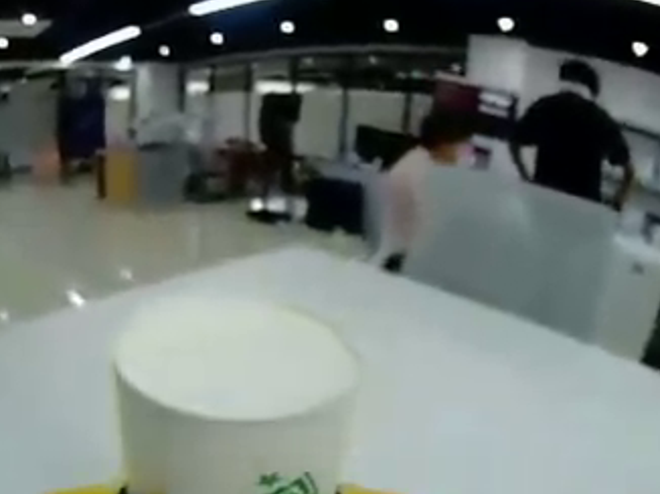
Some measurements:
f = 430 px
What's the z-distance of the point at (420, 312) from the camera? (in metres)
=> Maybe 0.76 meters.
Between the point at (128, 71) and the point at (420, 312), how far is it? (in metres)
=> roughly 5.78 meters
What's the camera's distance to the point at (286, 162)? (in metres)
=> About 5.27 meters from the camera.
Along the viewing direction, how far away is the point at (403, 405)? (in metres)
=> It's about 0.47 meters away.
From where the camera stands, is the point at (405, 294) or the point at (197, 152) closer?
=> It's the point at (405, 294).
